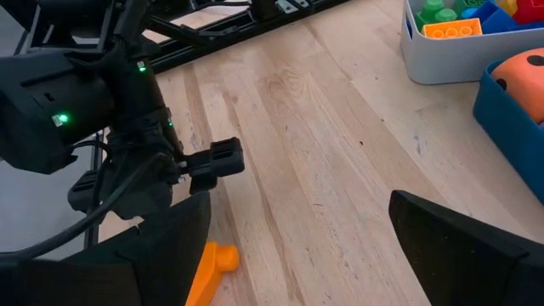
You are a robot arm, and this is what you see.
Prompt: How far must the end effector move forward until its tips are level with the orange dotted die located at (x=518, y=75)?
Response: The orange dotted die located at (x=518, y=75) is 19.8 centimeters ahead.

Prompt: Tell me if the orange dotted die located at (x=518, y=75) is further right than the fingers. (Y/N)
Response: Y

